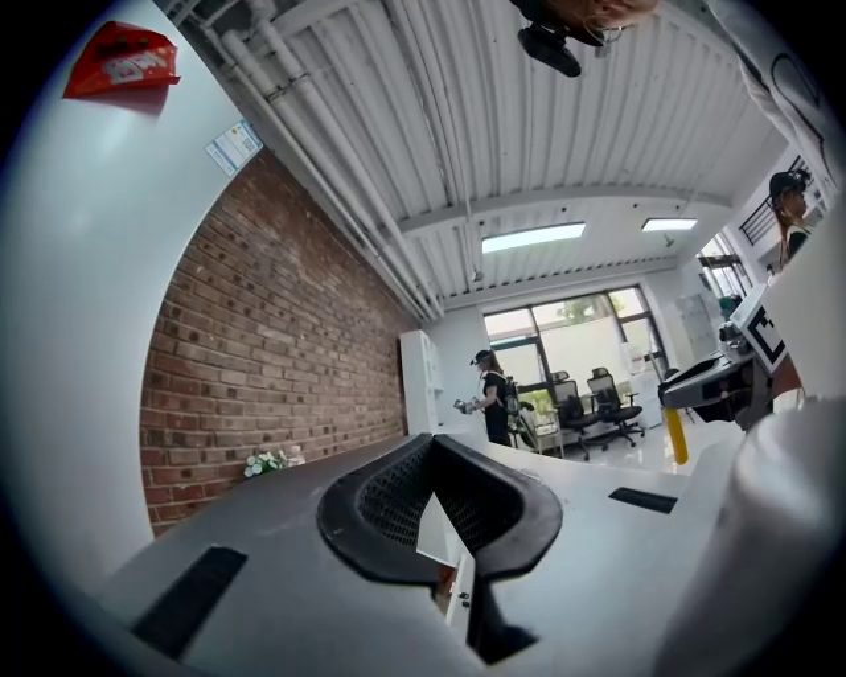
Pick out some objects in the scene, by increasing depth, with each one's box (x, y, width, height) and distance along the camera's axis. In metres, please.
white cabinet: [401, 331, 42, 104]; 2.096 m
black office chair: [553, 372, 47, 89]; 2.467 m

